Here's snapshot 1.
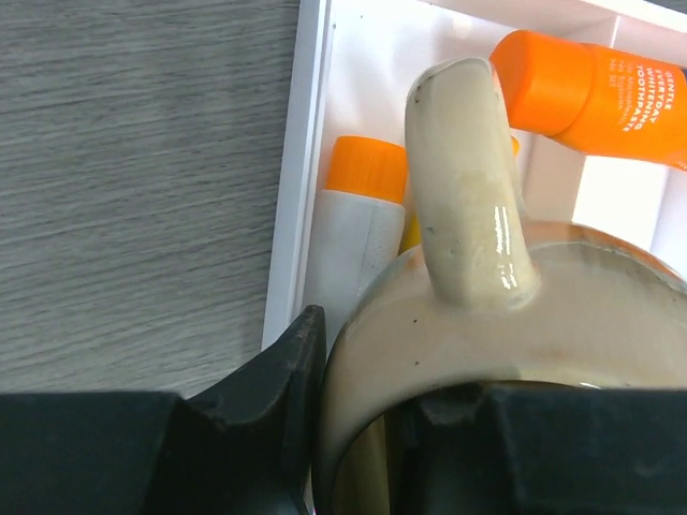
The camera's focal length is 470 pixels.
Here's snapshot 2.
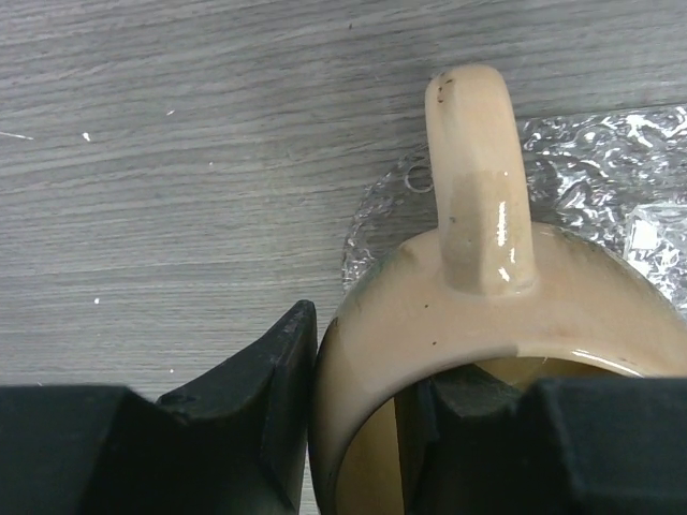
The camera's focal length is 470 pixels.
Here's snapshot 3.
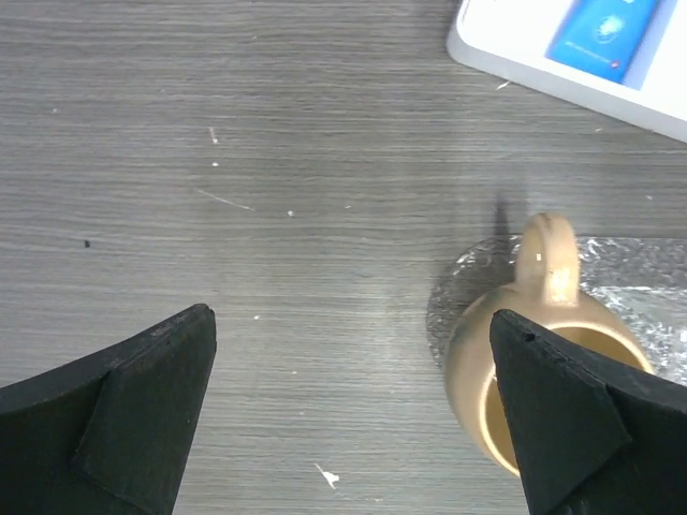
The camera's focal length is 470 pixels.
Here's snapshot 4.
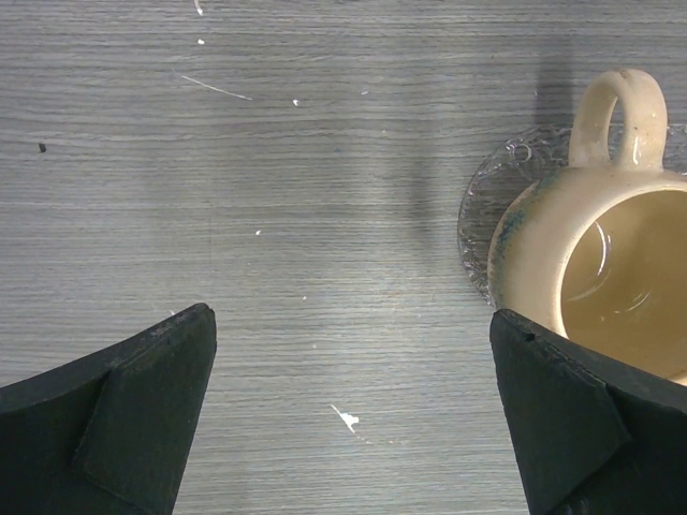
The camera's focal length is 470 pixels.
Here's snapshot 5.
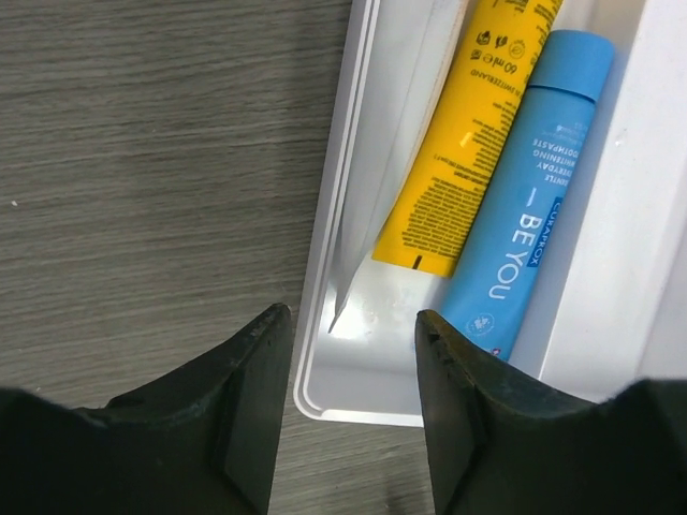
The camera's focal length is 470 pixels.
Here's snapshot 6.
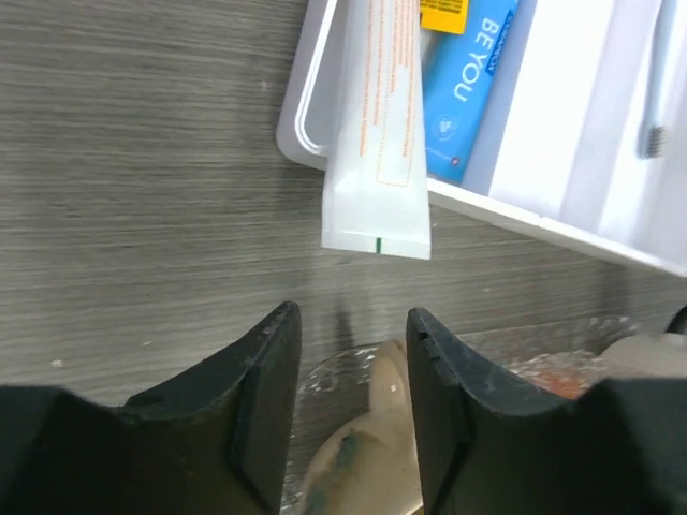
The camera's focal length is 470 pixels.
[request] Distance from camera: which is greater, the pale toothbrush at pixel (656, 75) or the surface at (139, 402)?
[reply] the pale toothbrush at pixel (656, 75)
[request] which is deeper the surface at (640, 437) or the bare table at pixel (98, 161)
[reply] the bare table at pixel (98, 161)
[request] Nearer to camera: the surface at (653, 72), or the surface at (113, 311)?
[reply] the surface at (113, 311)
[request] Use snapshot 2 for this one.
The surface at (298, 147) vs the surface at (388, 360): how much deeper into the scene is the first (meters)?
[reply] about 0.071m
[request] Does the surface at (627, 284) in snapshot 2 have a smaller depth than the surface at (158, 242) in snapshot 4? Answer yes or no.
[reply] yes
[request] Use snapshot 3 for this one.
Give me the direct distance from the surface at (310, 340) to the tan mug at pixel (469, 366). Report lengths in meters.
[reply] about 0.119m
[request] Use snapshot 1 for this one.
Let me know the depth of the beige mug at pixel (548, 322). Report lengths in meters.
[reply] about 0.078m
